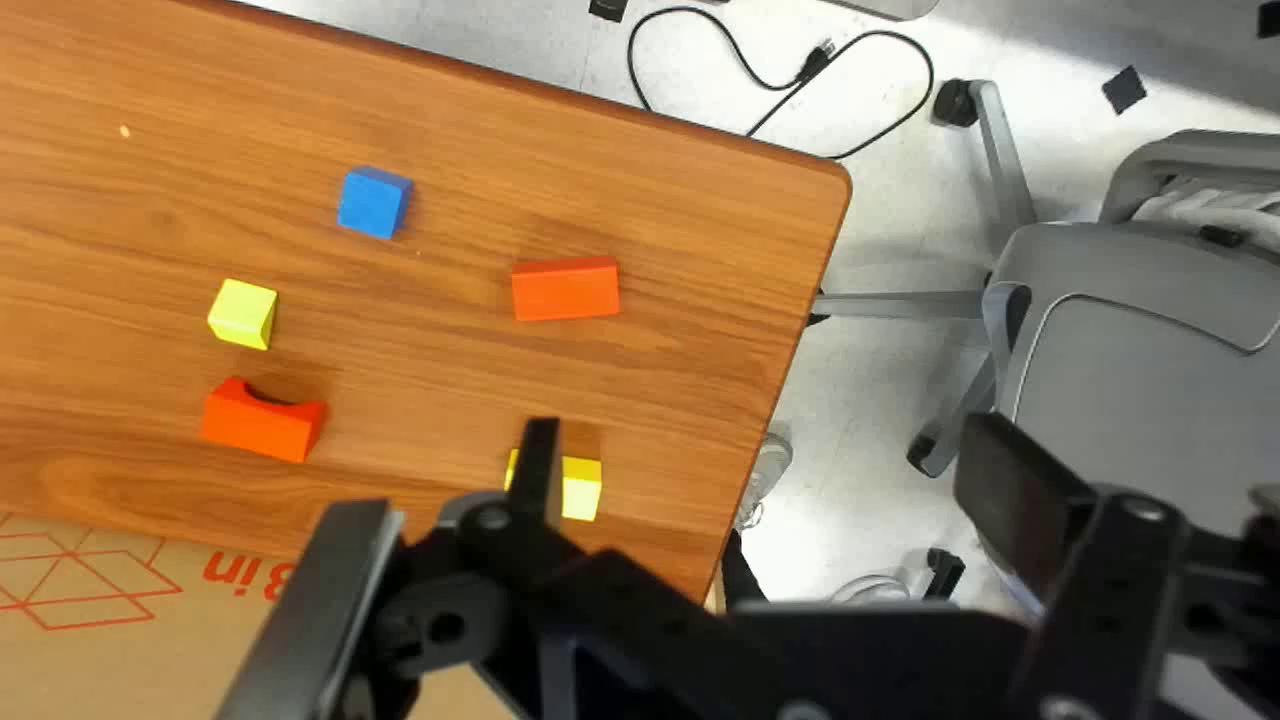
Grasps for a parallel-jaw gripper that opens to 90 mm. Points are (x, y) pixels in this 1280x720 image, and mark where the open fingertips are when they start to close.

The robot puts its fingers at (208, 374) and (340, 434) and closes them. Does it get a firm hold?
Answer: Yes

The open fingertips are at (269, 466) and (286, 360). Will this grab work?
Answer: Yes

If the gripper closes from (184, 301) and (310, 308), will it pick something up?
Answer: Yes

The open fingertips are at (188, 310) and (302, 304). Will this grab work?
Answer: Yes

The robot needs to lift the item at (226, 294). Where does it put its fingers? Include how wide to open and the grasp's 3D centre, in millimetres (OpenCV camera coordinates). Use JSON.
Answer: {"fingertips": [[200, 305], [290, 329]], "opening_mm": 52, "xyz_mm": [-236, -27, 439]}

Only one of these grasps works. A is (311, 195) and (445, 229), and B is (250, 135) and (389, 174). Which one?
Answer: A

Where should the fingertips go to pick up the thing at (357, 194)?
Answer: [[334, 183], [426, 214]]

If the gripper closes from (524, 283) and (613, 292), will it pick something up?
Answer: No

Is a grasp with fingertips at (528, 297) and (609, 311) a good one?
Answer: No

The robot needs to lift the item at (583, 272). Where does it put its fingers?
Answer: [[563, 238], [575, 323]]

